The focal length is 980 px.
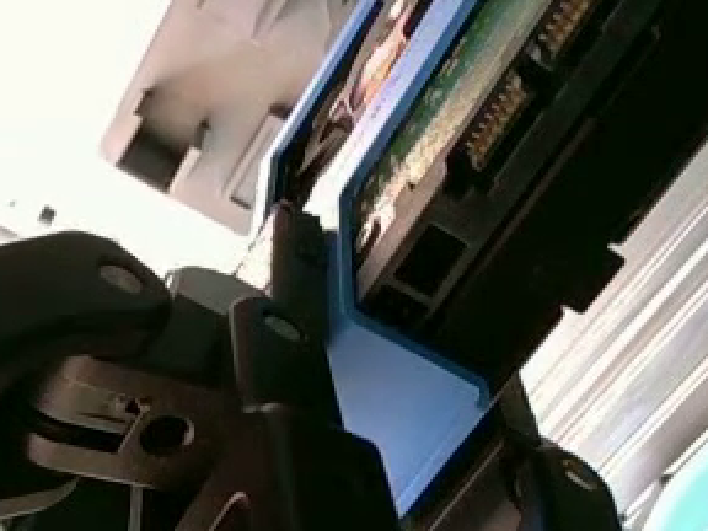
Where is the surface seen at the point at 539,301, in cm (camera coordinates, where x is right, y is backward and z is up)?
(2.5, -13.3, -0.5)

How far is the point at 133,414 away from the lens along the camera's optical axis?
10.6cm

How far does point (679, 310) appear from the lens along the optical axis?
0.609 m

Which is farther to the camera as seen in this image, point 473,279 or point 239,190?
point 239,190

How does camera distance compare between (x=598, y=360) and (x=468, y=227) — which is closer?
(x=468, y=227)

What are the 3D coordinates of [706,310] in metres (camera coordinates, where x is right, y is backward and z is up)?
(0.217, -0.610, -0.029)

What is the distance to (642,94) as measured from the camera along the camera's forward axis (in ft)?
0.401

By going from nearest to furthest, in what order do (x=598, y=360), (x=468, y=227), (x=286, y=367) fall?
(x=286, y=367) → (x=468, y=227) → (x=598, y=360)

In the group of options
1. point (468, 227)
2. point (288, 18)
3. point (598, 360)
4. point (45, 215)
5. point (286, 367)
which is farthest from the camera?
point (598, 360)

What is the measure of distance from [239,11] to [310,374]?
42.3cm

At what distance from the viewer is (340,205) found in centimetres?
15.7

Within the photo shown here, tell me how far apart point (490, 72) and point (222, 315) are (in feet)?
0.153

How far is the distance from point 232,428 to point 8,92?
476mm

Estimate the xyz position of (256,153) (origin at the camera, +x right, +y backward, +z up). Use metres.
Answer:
(-0.052, -0.533, 0.059)

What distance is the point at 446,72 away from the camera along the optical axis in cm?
14.9

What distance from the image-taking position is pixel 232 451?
9.8 centimetres

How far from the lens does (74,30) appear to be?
0.519 meters

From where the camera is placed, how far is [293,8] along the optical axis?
20.08 inches

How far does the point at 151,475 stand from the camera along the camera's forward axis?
10.8 centimetres

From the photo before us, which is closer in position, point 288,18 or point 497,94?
point 497,94

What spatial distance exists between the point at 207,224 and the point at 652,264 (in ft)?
0.870

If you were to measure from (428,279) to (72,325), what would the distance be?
0.052 meters
